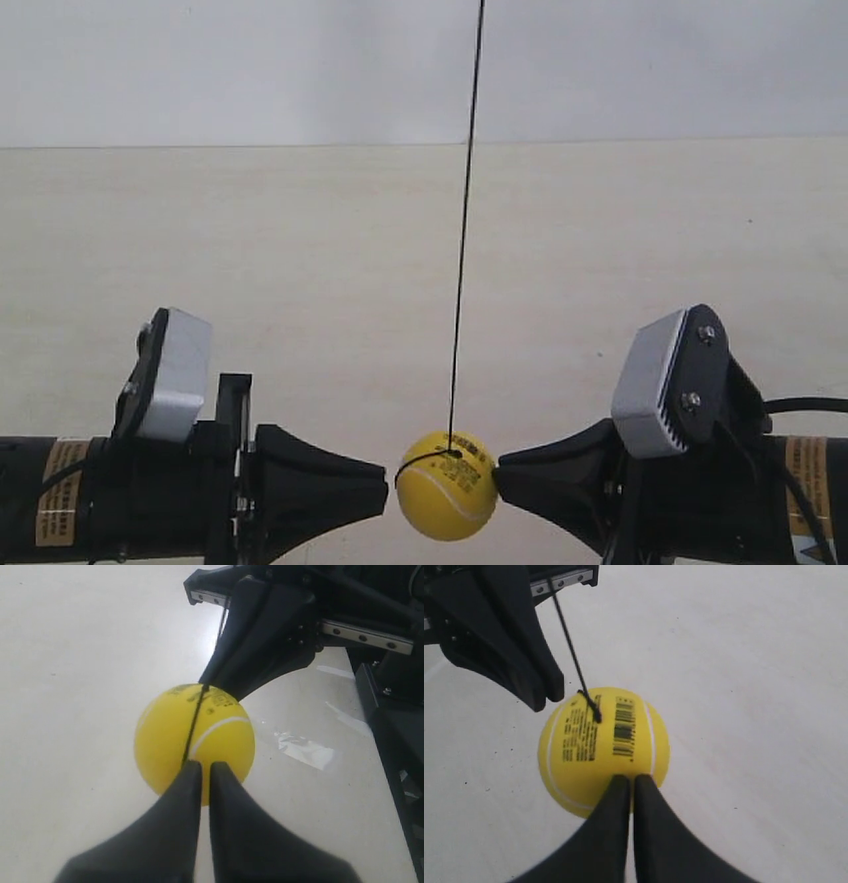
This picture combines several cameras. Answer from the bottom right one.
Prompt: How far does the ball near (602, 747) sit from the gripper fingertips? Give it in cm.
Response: 2.2 centimetres

